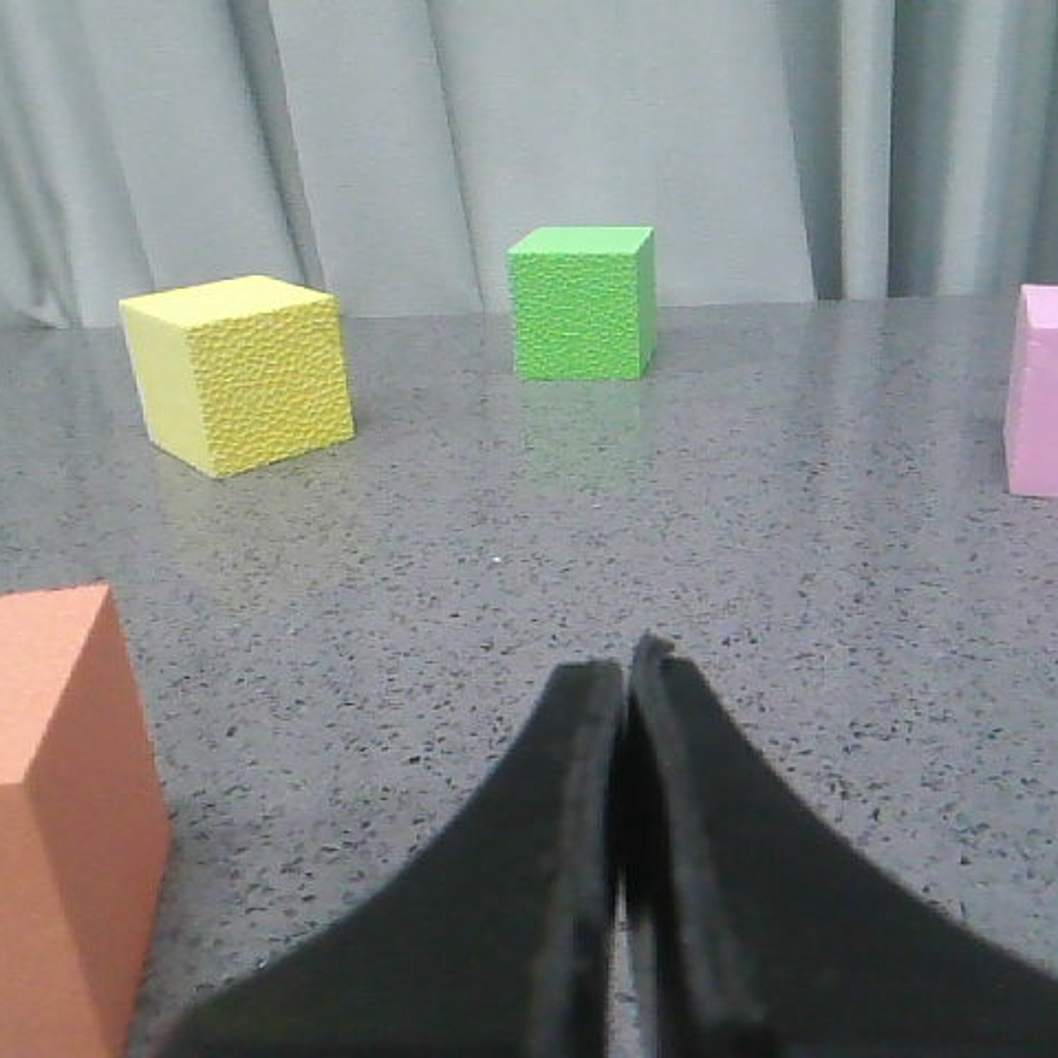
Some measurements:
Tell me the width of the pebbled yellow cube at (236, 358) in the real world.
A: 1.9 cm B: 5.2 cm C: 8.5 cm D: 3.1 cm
C
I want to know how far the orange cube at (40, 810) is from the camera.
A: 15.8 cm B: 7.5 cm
A
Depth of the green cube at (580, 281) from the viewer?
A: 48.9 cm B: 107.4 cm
A
